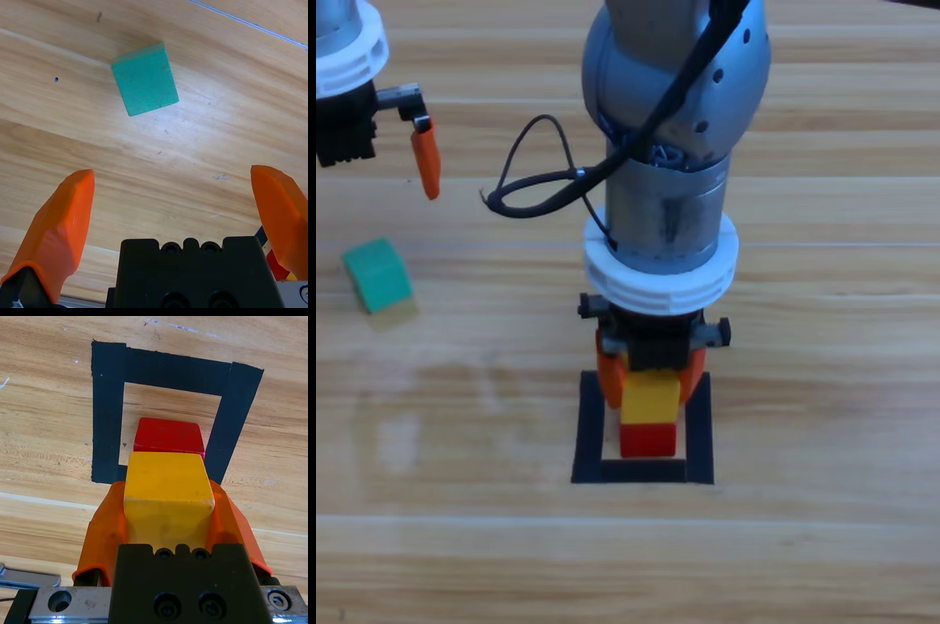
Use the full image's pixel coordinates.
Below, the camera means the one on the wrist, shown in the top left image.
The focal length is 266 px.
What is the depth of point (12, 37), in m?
0.210
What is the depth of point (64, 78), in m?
0.227
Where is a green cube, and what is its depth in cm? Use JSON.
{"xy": [144, 78], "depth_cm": 18.8}
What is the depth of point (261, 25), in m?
0.207
